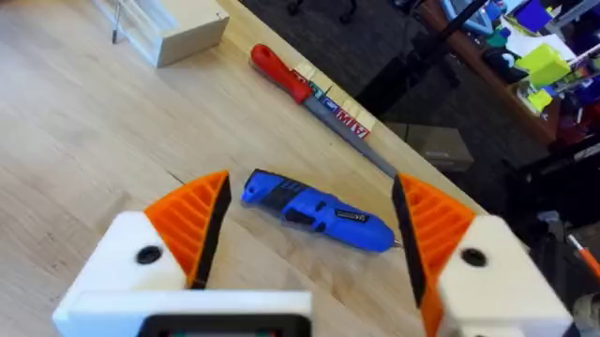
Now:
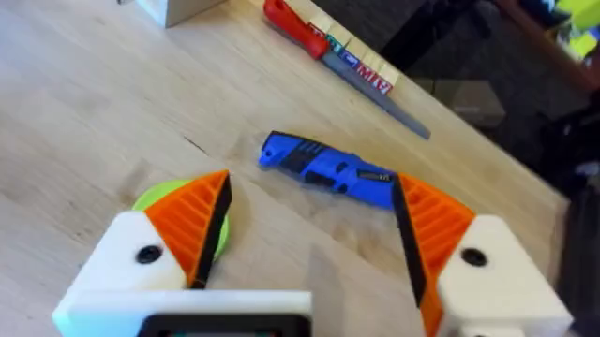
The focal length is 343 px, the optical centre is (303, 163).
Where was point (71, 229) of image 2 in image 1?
[47, 261]
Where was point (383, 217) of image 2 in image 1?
[358, 257]
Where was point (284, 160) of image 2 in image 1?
[266, 197]
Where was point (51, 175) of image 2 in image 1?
[31, 205]
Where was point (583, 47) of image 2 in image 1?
[540, 102]
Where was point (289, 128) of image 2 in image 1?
[271, 168]
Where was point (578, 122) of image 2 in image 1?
[539, 171]
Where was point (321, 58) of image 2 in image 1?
[303, 103]
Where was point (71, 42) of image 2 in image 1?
[64, 76]
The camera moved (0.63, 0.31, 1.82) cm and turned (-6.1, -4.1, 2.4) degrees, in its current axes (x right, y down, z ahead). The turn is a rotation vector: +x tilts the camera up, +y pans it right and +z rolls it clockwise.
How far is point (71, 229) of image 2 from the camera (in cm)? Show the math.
Match in image 1: (47, 261)
Lens distortion: small
Corrected for the turn = (47, 261) rotated by (6.1, 4.1, -2.4) degrees = (92, 228)
Parallax in x = 92 - 71 = 21 px
Pixels from centre = 92 - 303 = -211 px
Depth = (focal length * move right - pixels from centre * move ahead) / parallax = (343 * 0.63 - (-211) * 1.82) / 21 = (216.09 - (-384.02)) / 21 = 600.11 / 21 = 28.6 cm
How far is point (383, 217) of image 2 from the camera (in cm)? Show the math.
Match in image 1: (358, 257)
Lens distortion: small
Corrected for the turn = (358, 257) rotated by (6.1, 4.1, -2.4) degrees = (385, 217)
Parallax in x = 385 - 383 = 2 px, too small to triangulate
Depth ~ 42.6 cm
